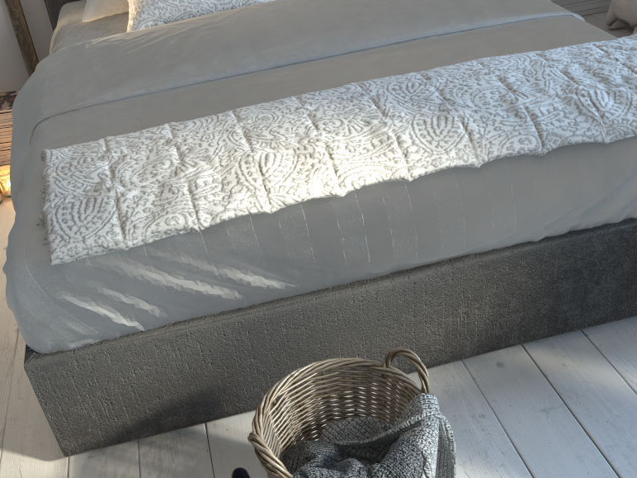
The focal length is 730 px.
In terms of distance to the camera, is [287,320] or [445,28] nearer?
[287,320]

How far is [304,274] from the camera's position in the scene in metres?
1.47

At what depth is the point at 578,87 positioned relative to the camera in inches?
62.0

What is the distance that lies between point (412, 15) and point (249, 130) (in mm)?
819

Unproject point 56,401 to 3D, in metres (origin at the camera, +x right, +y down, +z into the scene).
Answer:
(-0.54, 0.34, 1.49)

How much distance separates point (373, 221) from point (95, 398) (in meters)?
0.69

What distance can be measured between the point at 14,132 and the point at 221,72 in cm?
68

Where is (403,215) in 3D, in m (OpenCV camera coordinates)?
(0.17, -0.05, 1.45)

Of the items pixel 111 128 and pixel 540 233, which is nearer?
pixel 540 233

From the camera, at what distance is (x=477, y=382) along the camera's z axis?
1702mm

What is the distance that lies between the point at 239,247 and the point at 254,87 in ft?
2.03

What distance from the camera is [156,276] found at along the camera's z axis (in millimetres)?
1397

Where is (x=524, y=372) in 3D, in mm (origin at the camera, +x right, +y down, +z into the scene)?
(482, 314, 1715)

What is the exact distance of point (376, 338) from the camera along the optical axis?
1.61 meters

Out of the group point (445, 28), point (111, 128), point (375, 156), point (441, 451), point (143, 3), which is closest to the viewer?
point (441, 451)

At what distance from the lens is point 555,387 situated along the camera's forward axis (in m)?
1.67

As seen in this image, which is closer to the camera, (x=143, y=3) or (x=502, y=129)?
(x=502, y=129)

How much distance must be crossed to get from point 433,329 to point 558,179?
42 centimetres

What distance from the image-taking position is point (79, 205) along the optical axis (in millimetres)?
1395

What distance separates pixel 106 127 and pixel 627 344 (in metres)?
1.37

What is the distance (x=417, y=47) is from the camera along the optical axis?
6.61 ft

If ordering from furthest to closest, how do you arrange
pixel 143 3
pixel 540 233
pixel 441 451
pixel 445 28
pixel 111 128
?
pixel 143 3 → pixel 445 28 → pixel 111 128 → pixel 540 233 → pixel 441 451

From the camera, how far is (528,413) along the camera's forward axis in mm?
1611
